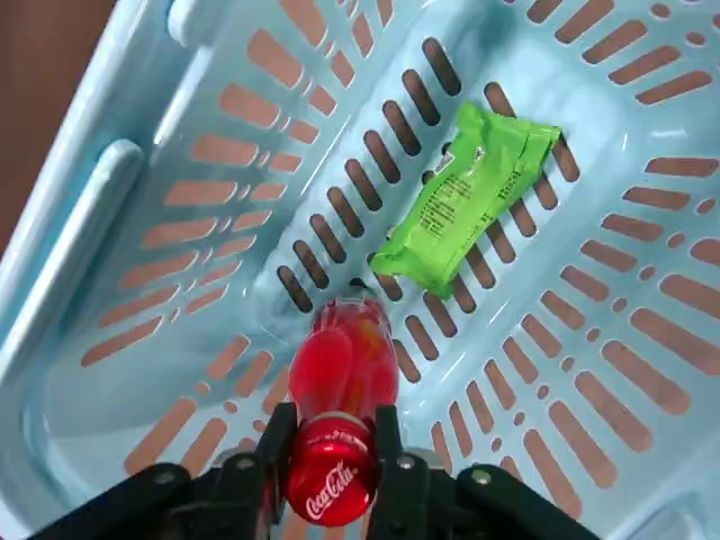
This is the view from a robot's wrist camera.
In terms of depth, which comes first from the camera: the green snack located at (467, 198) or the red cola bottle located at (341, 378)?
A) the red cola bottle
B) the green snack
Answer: A
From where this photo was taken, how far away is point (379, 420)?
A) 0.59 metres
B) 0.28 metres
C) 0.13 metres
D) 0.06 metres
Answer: C
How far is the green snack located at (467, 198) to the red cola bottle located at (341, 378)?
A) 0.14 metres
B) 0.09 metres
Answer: A
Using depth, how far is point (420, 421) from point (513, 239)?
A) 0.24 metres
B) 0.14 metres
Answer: B
